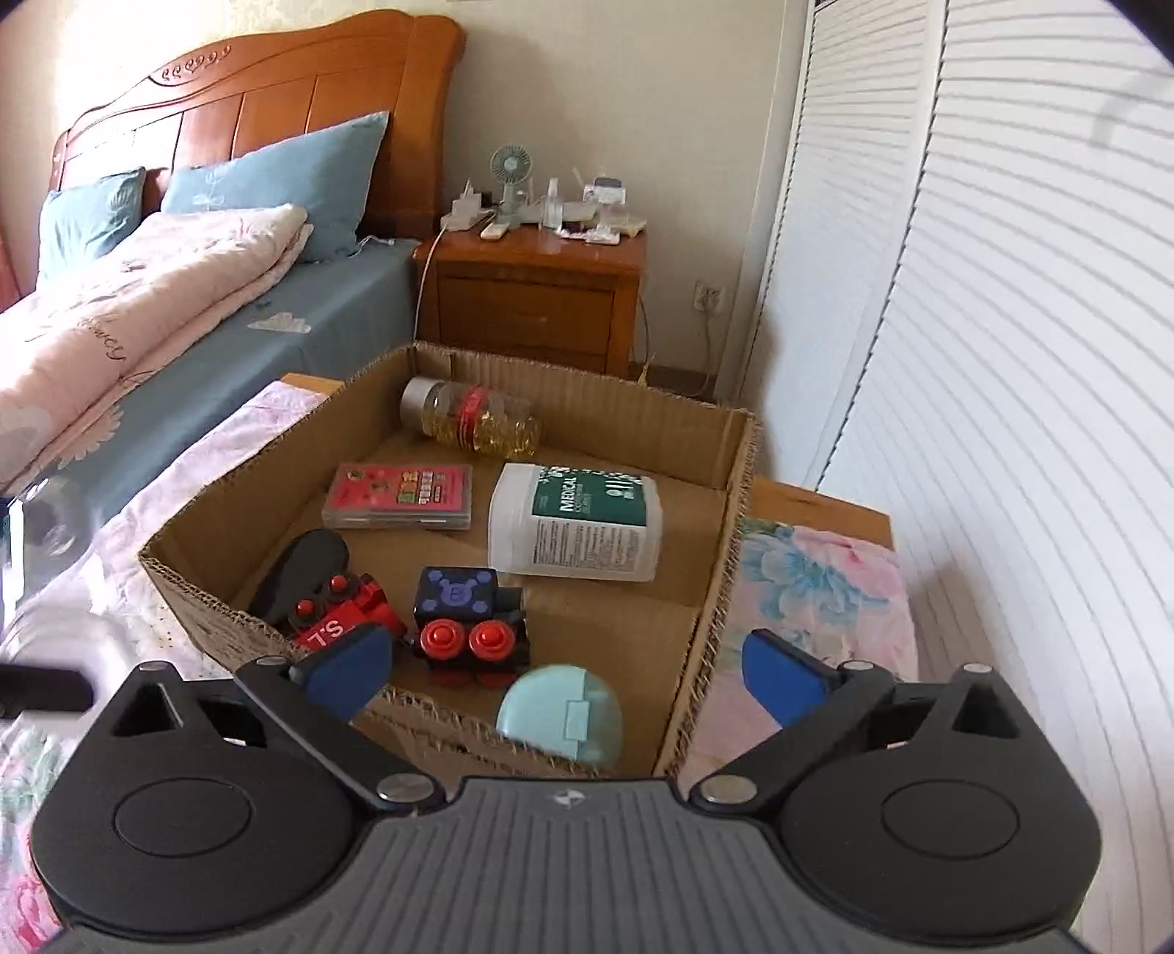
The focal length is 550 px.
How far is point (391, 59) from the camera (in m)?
0.951
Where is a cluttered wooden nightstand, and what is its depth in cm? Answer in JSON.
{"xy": [532, 293], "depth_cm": 107.1}
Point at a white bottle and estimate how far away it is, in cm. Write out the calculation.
Location: (556, 521)
Edges: (489, 516), (662, 529)
Size in pixels = √((662 - 489)² + (529 - 516)²) = 173 px
True size ≈ 8.3 cm
Depth = focal length × true size / size in pixels = 550 × 8.3 / 173 = 26.4 cm
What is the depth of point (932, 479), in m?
0.447
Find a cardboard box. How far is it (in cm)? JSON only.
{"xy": [646, 637], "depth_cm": 26.0}
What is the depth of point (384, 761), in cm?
6.2
